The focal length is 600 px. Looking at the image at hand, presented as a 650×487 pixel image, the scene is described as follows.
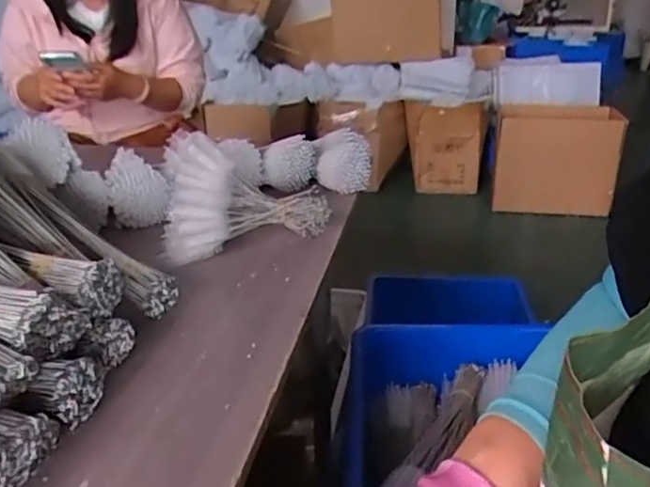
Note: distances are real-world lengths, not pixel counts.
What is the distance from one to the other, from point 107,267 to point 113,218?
1.101 feet

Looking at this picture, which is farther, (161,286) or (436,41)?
(436,41)

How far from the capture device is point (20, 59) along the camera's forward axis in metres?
1.59

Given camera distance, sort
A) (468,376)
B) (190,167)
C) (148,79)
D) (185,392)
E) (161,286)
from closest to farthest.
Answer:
1. (185,392)
2. (161,286)
3. (190,167)
4. (468,376)
5. (148,79)

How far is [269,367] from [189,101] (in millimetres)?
1237

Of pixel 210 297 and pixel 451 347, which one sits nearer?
pixel 210 297

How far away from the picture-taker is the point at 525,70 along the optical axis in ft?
8.81

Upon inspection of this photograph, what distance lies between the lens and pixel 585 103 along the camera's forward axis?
2.51 meters

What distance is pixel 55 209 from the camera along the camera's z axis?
0.68 meters

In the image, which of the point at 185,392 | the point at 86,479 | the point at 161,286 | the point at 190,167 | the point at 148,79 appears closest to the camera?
the point at 86,479

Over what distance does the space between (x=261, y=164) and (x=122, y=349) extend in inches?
18.79

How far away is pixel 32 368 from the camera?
17.78 inches

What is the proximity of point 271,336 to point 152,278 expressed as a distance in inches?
5.30

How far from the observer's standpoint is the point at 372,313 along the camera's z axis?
5.019 ft

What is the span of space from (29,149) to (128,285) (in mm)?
266

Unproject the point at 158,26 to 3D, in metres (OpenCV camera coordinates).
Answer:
(-0.339, -0.443, 1.251)

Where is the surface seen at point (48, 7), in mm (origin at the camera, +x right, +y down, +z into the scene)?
(-715, -611, 1606)

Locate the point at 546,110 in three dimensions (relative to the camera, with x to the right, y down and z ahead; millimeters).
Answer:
(921, -552, 2435)

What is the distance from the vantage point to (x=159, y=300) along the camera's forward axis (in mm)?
601

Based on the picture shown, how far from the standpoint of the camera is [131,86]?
151.9 centimetres

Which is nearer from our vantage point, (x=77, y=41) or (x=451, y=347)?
(x=451, y=347)

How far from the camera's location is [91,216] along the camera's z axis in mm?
838

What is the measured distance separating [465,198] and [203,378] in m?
2.20
